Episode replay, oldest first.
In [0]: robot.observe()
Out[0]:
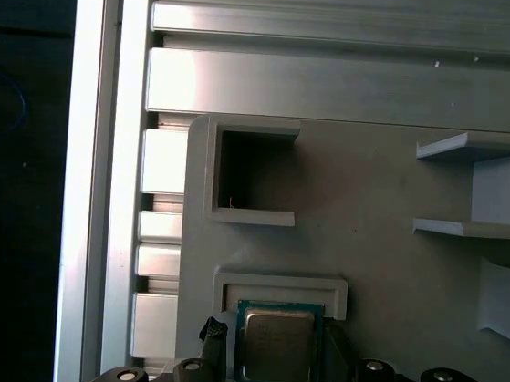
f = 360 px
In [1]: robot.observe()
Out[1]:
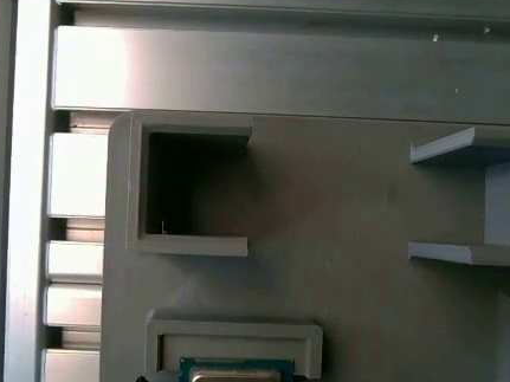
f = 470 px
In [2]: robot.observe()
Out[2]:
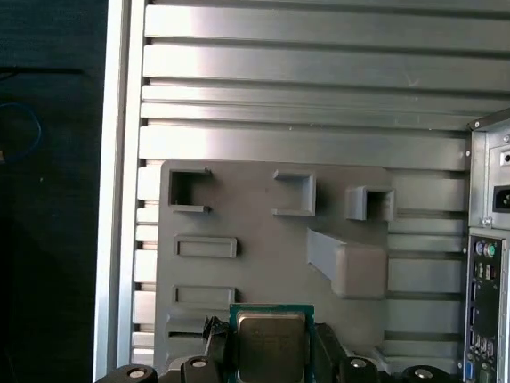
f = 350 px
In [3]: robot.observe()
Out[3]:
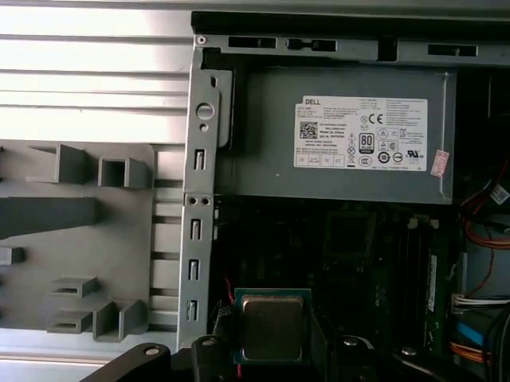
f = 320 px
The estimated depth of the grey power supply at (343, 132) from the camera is 0.19 metres.
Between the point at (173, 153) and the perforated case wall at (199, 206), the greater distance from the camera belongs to the point at (173, 153).
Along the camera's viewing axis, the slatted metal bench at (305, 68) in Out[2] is 0.34 metres out.
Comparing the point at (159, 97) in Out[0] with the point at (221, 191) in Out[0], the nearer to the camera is the point at (221, 191) in Out[0].
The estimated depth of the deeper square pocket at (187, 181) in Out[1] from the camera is 0.16 metres.
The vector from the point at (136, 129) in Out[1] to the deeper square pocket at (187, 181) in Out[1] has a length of 0.04 metres.
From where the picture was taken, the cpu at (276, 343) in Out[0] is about 0.15 metres away.
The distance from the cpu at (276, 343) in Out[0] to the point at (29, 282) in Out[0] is 1.13 metres.
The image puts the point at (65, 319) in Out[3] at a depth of 0.32 metres.
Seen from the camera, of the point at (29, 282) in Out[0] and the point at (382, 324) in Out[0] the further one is the point at (29, 282) in Out[0].
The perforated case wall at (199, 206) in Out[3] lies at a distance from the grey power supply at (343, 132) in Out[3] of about 0.09 metres.
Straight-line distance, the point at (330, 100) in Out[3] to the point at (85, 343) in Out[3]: 0.35 metres.
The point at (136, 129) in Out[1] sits 0.12 metres from the camera.
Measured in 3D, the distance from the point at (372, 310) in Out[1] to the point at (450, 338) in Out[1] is 0.03 metres.
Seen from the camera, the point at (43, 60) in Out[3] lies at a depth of 0.35 metres.
